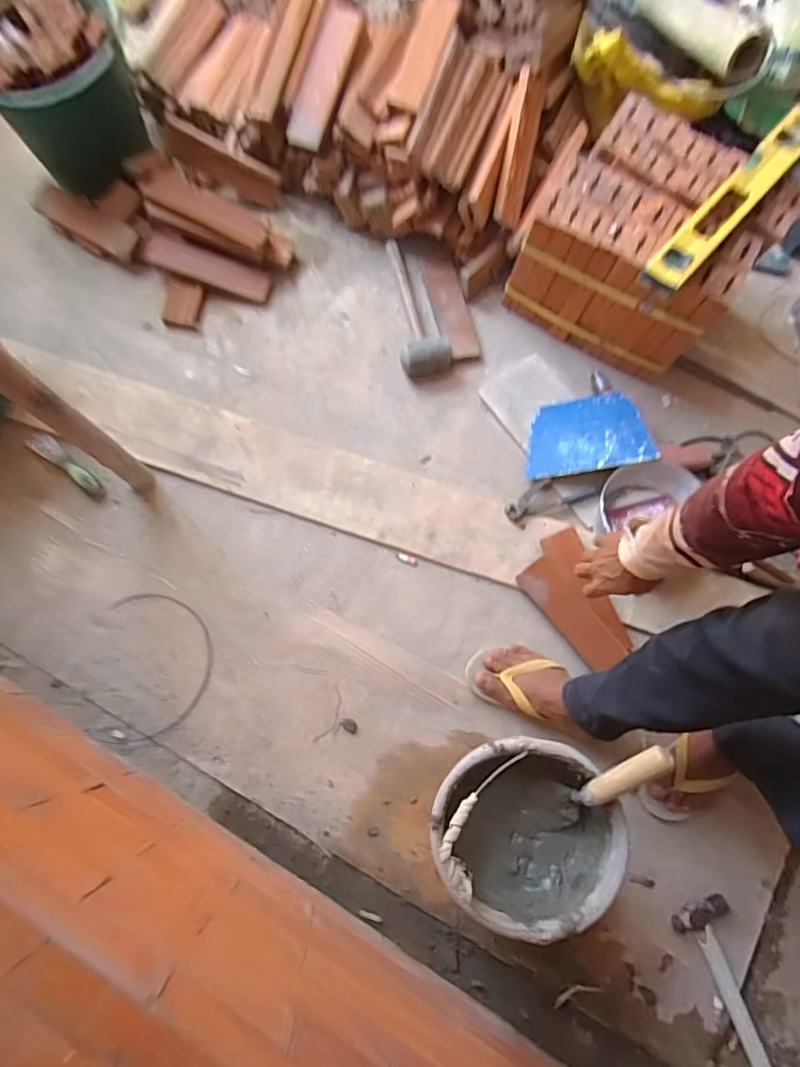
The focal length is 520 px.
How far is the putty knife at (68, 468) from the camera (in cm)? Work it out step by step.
Opposite edges: (30, 435), (106, 495)
True size across the line of sight ≈ 18.0 cm
Size in the image = √((106 − 30)² + (495 − 435)²) = 97 px
Depth = focal length × true size ÷ size in the image = 520 × 18.0 ÷ 97 = 96.5 cm
